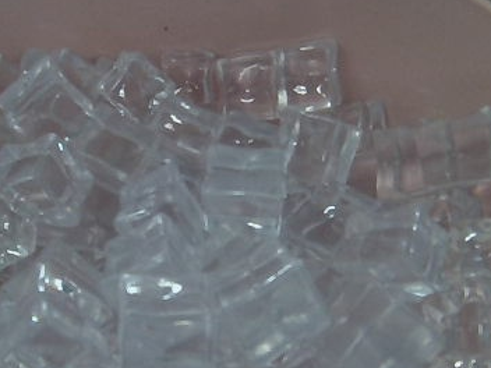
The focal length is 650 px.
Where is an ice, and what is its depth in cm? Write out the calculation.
Pixel: (487, 145)
Edge pixels: (451, 120), (459, 185)
Size in pixels = sqrt((459 - 451)^2 + (185 - 120)^2) = 65 px
True size ≈ 1.9 cm
Depth = focal length * true size / size in pixels = 650 * 1.9 / 65 = 19.0 cm
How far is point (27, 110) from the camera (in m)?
0.205
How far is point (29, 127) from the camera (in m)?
0.205
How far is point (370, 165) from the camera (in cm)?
20.7
